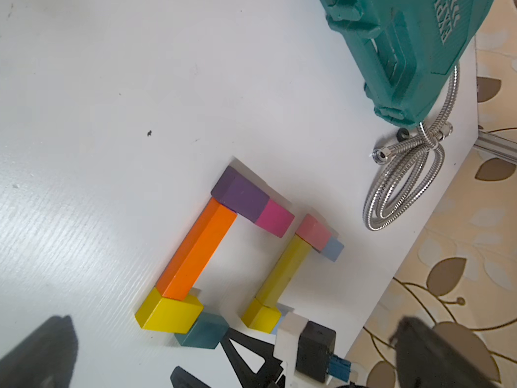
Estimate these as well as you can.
<question>Which way must you shift to be aligned with the light blue block at (x=332, y=250): left or right? Tell me briefly.</question>
<answer>The light blue block at (x=332, y=250)? right.</answer>
<question>How long is a straight line from the fingertips to the orange block at (x=214, y=221)? Roughly is fine. Tell me briefly.</question>
<answer>Roughly 8 inches.</answer>
<question>If I wanted my jaws lined up with the dull teal block at (x=208, y=329), how far would I slide sideways? Roughly is fine. Tell me briefly.</question>
<answer>I'd say 1 inch left.</answer>
<question>Fingertips: closer than 9 inches to the purple block at (x=234, y=191)? (Y/N)</question>
<answer>Y</answer>
<question>Does the pink block at (x=277, y=219) appear on the left or right relative to the tool tip? Tell me briefly.</question>
<answer>Right.</answer>
